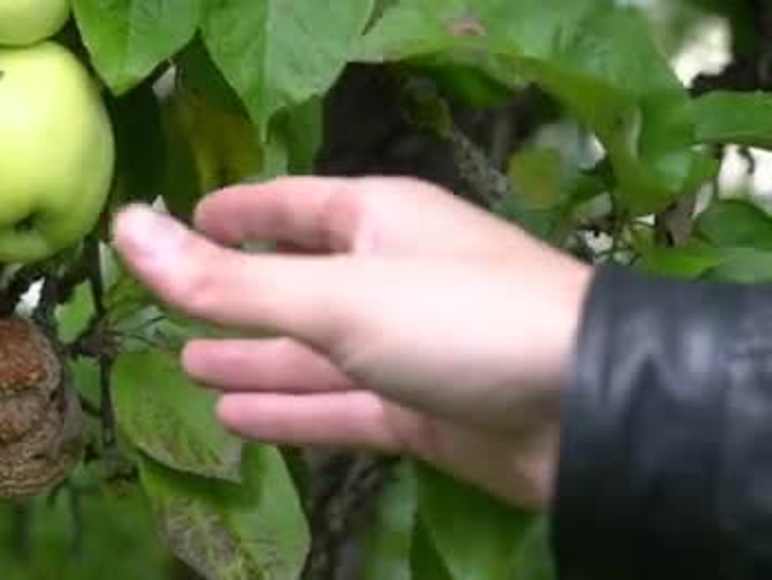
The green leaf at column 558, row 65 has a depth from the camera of 132 cm.
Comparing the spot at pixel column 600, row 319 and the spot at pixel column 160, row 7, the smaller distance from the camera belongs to the spot at pixel column 600, row 319.
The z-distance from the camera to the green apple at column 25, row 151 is 133 cm.
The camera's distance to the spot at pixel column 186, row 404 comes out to 143 cm.
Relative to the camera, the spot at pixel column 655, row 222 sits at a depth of 143 cm.
